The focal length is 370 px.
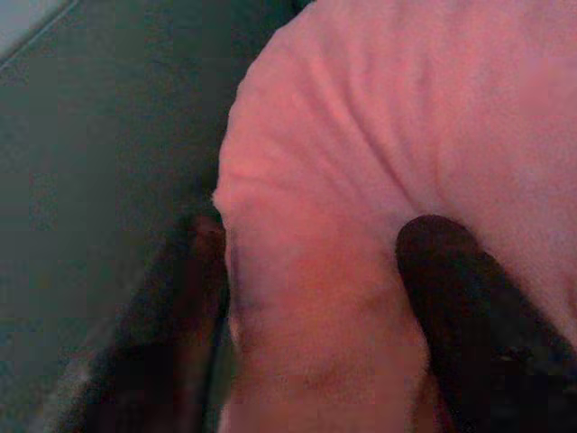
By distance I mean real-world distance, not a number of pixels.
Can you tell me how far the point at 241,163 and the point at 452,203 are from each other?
6.0 centimetres

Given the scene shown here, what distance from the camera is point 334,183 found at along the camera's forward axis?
10.2 centimetres

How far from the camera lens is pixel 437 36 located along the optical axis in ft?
0.325

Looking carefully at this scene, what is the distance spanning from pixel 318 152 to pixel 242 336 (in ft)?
0.181

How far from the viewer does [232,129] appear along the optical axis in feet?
0.418

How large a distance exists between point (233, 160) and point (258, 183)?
0.60 inches

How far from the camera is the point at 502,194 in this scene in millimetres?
83

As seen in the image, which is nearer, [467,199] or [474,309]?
[474,309]

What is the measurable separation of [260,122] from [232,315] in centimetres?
6.1

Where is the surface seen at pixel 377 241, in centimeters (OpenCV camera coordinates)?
(2.2, 0.6, 9.2)

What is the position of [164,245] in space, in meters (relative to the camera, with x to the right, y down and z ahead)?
(-0.026, 0.006, 0.076)

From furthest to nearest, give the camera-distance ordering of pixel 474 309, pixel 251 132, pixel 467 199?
pixel 251 132 → pixel 467 199 → pixel 474 309

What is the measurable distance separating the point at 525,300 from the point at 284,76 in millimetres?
94

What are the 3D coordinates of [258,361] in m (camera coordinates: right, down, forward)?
(-0.007, 0.031, 0.078)

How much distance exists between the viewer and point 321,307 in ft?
0.265

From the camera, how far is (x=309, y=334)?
7.7 cm

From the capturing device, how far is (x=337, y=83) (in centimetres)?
11.4

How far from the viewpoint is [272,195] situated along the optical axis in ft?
0.331

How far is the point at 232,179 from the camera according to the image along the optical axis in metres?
0.109

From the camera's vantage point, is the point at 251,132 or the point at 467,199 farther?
the point at 251,132

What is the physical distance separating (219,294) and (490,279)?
0.053m

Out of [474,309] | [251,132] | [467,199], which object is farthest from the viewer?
[251,132]

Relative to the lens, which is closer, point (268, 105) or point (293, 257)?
point (293, 257)
